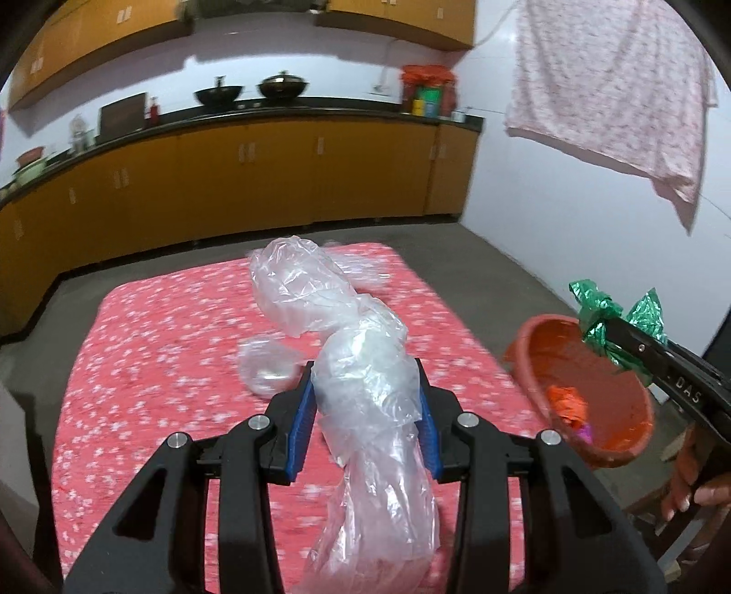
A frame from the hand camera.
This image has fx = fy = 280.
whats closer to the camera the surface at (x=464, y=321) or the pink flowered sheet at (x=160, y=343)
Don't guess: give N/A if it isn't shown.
the pink flowered sheet at (x=160, y=343)
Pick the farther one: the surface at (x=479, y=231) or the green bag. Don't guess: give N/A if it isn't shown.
the surface at (x=479, y=231)
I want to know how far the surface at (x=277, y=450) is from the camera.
6.8 centimetres
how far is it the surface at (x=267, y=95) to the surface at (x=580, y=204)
188.1 centimetres
